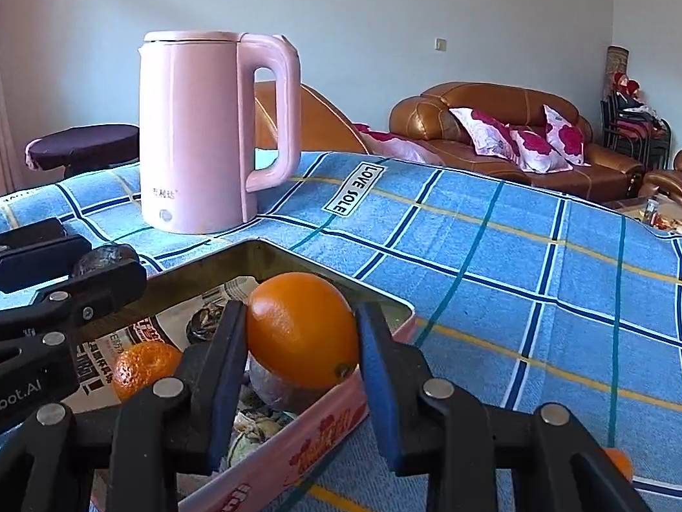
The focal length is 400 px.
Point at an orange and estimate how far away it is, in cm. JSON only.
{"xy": [302, 330], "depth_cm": 10.8}
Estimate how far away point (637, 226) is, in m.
0.314
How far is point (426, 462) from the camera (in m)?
0.063
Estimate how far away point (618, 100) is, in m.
2.777
